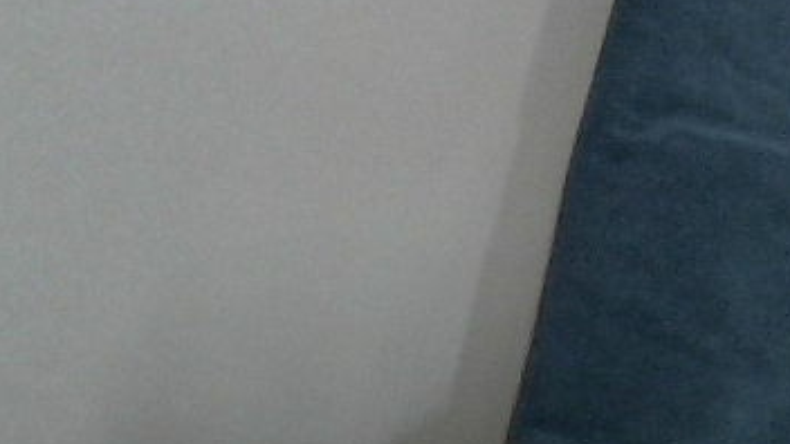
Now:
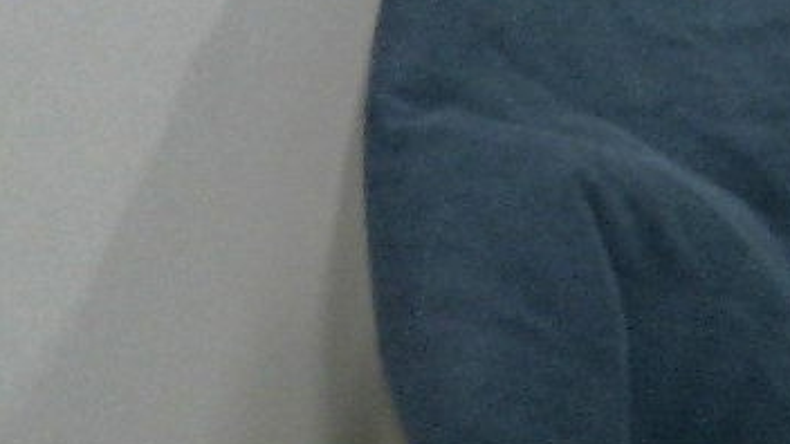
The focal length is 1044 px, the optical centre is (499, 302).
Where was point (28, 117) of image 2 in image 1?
[232, 113]
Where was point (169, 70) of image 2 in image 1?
[349, 72]
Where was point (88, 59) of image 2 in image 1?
[281, 60]
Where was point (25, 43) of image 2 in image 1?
[227, 43]
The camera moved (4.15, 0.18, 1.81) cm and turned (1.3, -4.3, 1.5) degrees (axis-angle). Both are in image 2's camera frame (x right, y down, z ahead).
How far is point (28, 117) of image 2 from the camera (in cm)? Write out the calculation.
Match in image 1: (232, 113)
Lens distortion: small
Corrected for the turn = (232, 113) rotated by (-1.3, 4.3, -1.5) degrees = (310, 146)
Disparity in x = 310 - 28 = 282 px
Pixels from centre = 310 - 499 = -189 px
Depth = (focal length * move right - pixels from centre * move ahead) / disparity = (1044 * 4.15 - (-189) * 1.81) / 282 = (4332.6 - (-342.09)) / 282 = 4674.69 / 282 = 16.6 cm
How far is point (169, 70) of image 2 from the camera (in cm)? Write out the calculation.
Match in image 1: (349, 72)
Lens distortion: small
Corrected for the turn = (349, 72) rotated by (-1.3, 4.3, -1.5) degrees = (423, 101)
Disparity in x = 423 - 169 = 254 px
Pixels from centre = 423 - 499 = -76 px
Depth = (focal length * move right - pixels from centre * move ahead) / disparity = (1044 * 4.15 - (-76) * 1.81) / 254 = (4332.6 - (-137.56)) / 254 = 4470.16 / 254 = 17.6 cm
